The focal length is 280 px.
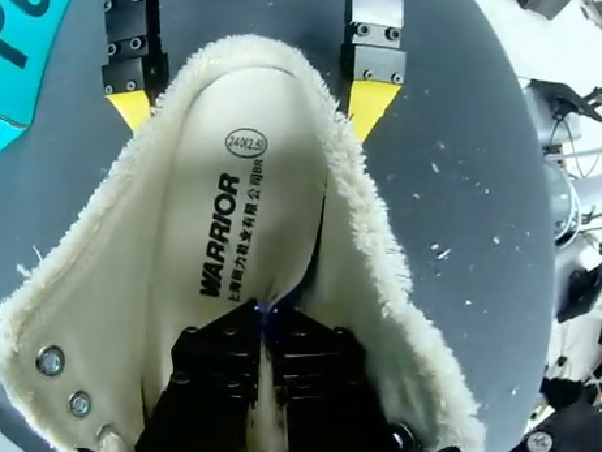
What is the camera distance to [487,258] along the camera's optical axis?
0.13 m

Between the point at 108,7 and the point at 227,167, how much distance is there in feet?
0.28

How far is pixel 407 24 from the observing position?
0.13 meters

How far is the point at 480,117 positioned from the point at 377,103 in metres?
0.09

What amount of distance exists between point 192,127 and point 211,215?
3.7 cm

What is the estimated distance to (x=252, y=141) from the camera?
4.05 inches

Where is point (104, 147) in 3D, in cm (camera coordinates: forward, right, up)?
(13.1, -11.8, 4.6)

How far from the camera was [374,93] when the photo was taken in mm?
88

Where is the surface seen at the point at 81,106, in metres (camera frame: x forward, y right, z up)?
(0.132, -0.151, 0.082)

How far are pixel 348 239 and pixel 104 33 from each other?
23.2 centimetres

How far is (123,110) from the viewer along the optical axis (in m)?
0.09

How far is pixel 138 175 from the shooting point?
0.07 m

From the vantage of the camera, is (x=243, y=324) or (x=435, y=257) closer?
(x=243, y=324)

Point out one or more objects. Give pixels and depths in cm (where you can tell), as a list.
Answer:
- insole (244,199): 10.4 cm
- fleece collar (394,275)

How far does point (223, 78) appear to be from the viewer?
0.10 m

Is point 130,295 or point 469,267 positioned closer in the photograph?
point 130,295

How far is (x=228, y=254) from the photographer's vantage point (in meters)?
0.10
